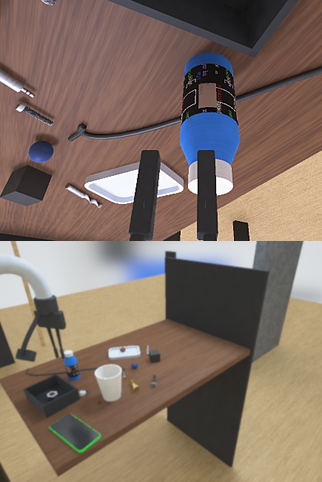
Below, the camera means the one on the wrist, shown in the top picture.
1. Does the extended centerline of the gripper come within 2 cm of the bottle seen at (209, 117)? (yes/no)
no
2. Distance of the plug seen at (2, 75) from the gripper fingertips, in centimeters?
22.0 cm
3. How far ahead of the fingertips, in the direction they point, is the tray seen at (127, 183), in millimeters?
124 mm
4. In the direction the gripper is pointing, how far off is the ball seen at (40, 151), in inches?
4.3 in
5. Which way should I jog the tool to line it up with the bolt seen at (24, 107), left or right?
left
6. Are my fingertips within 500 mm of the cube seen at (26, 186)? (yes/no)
yes
